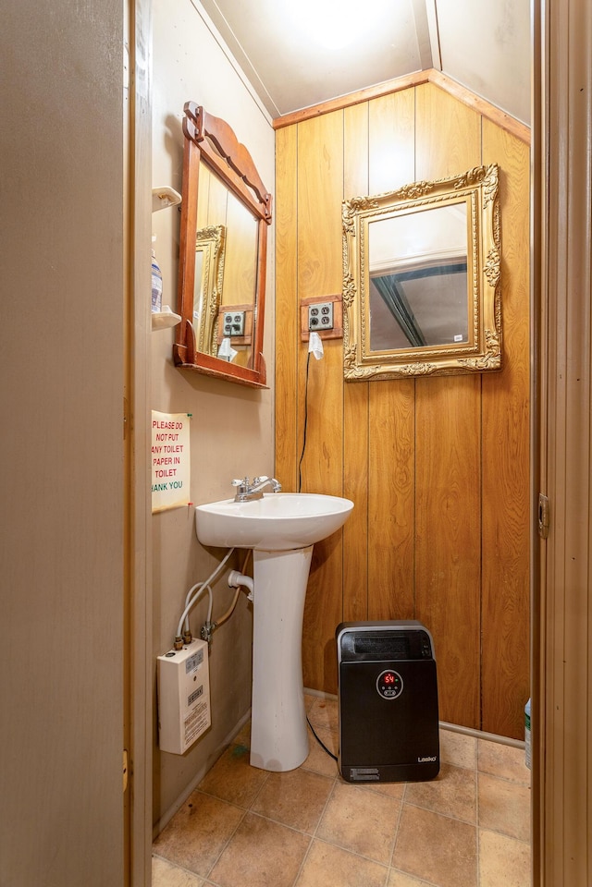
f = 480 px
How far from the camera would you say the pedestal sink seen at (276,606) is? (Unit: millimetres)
Roughly 1364 millimetres.
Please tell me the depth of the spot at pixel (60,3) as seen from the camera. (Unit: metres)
Roughly 0.683 metres.
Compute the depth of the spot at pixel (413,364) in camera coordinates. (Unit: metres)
Roughly 1.570 metres.
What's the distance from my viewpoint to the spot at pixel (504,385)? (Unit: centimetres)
Roughly 149.2 centimetres.
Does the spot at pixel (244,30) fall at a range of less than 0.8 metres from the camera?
No.
